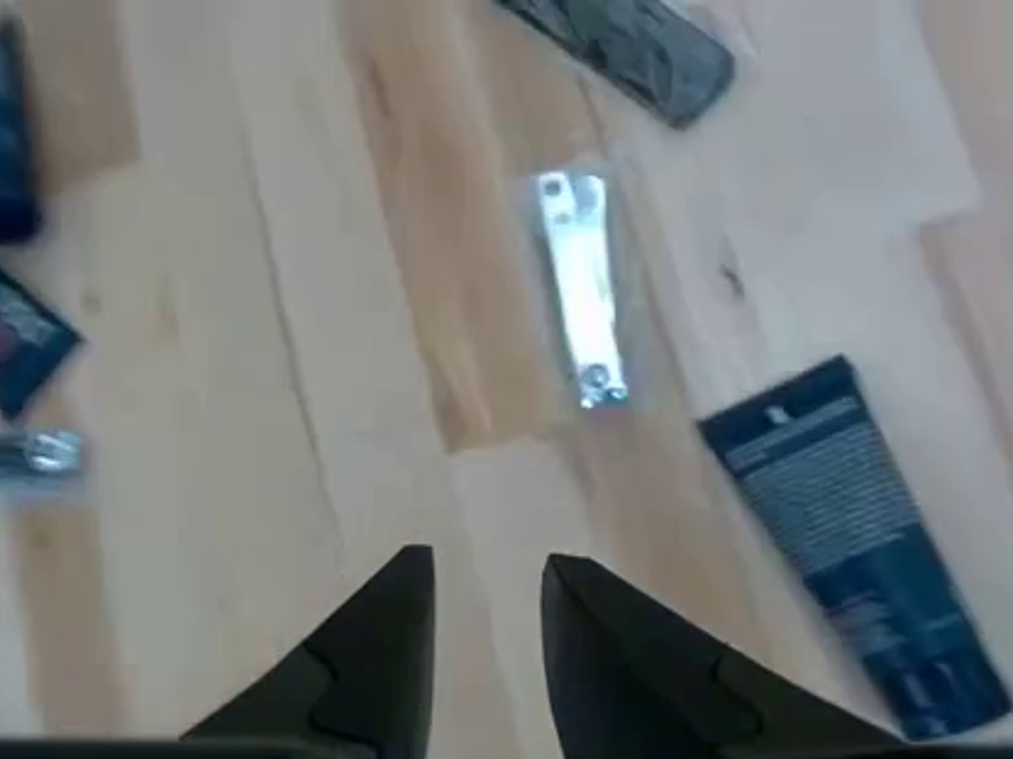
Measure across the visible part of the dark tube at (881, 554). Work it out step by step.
Actual size ≈ 3.3 cm
Edges: (809, 589), (928, 532)
Size in pixels = sqrt((928 - 809)^2 + (589 - 532)^2) = 132 px
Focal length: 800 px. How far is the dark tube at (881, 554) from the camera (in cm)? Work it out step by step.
Depth = focal length * actual size / size in pixels = 800 * 3.3 / 132 = 20.0 cm
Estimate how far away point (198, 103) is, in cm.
30.4
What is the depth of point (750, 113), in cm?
25.0
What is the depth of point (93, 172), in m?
0.313
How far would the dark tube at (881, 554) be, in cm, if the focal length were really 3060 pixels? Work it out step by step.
Depth = focal length * actual size / size in pixels = 3060 * 3.3 / 132 = 76.5 cm
